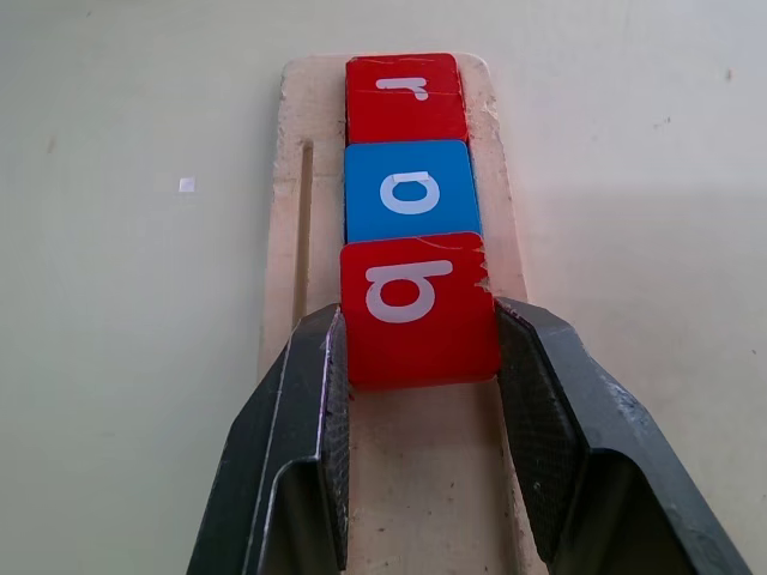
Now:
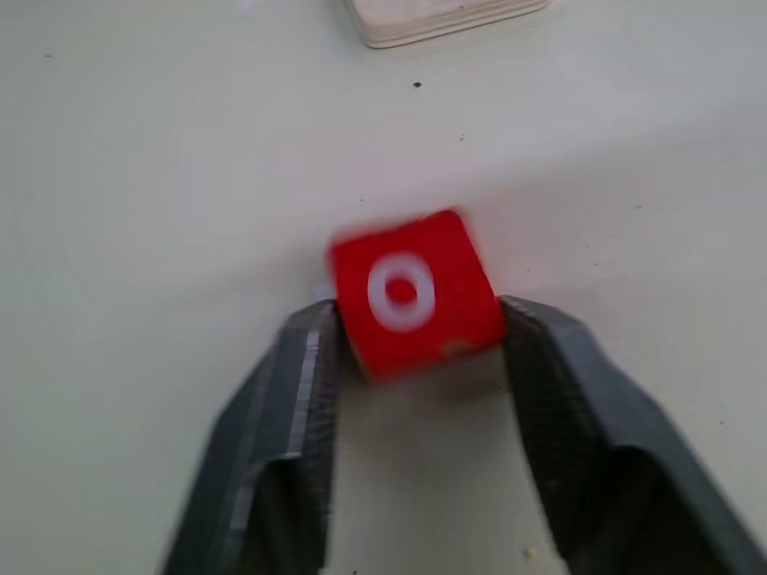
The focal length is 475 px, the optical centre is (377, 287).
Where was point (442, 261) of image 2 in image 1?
moved
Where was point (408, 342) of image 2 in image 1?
moved
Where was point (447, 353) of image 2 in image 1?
moved
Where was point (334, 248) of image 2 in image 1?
moved
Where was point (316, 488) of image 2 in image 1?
on the gripper
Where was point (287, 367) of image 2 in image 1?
on the gripper
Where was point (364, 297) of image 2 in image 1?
moved
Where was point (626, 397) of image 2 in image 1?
on the gripper
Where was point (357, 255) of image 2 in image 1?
moved
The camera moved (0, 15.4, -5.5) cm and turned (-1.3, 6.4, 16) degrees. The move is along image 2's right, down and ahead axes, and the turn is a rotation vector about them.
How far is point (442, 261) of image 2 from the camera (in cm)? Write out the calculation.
Match in image 1: it moved, so can't triangulate
Depth by eye ≈ 9.7 cm
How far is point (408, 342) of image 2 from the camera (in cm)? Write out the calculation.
Match in image 1: it moved, so can't triangulate
Depth by eye ≈ 9.2 cm
